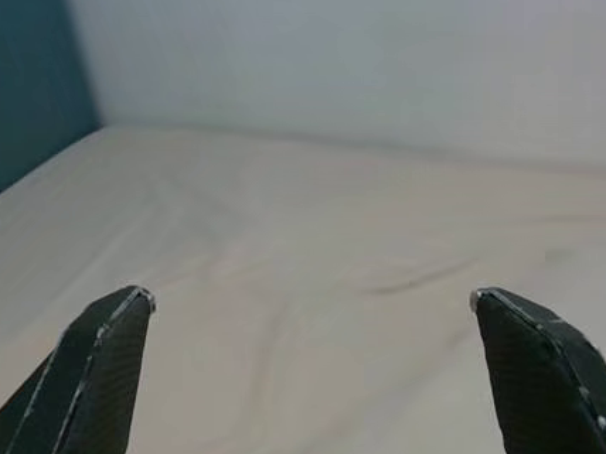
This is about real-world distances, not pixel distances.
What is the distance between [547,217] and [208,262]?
52.0 centimetres

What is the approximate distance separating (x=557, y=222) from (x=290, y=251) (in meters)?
0.402

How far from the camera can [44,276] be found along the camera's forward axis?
899 millimetres

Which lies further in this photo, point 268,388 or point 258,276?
point 258,276

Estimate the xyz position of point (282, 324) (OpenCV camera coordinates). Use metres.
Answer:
(-0.028, 0.131, 0.788)

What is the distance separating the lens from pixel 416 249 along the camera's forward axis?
87.9 centimetres

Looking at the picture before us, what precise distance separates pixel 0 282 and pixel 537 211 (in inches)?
33.23

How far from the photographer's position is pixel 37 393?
75mm

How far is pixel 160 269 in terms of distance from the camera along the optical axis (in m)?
0.887

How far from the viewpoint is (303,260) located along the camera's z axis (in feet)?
2.885

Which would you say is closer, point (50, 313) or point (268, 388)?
point (268, 388)

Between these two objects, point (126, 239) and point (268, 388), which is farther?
point (126, 239)

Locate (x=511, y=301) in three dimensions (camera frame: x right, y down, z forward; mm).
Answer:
(36, 13, 103)

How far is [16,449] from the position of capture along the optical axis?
0.219 feet

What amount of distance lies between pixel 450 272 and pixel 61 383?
79.8 centimetres

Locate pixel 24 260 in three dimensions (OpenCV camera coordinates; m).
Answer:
(-0.458, 0.056, 0.944)

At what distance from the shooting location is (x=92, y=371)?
7.9 cm

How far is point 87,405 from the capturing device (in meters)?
0.075

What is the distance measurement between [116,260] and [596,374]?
2.949 ft

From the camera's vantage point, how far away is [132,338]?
100 mm

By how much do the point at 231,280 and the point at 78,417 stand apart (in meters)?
0.790
